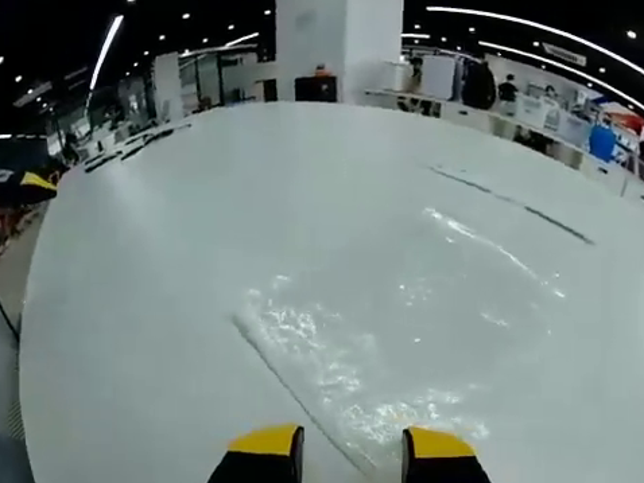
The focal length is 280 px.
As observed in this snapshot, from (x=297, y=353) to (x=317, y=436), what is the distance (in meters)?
0.052

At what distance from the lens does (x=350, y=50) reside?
2.188 meters

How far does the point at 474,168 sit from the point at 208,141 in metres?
0.625

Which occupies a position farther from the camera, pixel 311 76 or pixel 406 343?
pixel 311 76

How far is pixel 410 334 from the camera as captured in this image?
0.163m

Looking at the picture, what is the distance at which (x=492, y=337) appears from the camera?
0.155 metres

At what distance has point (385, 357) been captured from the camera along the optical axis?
0.150 metres

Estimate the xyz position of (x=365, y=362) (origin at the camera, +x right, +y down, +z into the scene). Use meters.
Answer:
(0.024, 0.068, 0.148)

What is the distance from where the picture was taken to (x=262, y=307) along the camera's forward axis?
0.187 metres

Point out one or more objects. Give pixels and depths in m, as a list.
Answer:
- bag (349, 350): 0.155 m
- strip (509, 199): 0.343 m

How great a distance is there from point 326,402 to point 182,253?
0.639ft

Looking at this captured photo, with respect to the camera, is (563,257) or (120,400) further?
(563,257)

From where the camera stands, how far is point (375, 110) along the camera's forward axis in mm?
1005

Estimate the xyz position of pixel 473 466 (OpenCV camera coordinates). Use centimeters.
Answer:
(4.5, 6.7, 5.6)

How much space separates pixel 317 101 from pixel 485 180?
238.1cm

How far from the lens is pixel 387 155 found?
477 millimetres

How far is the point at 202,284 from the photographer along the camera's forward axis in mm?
209

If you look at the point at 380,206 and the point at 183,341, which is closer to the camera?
the point at 183,341
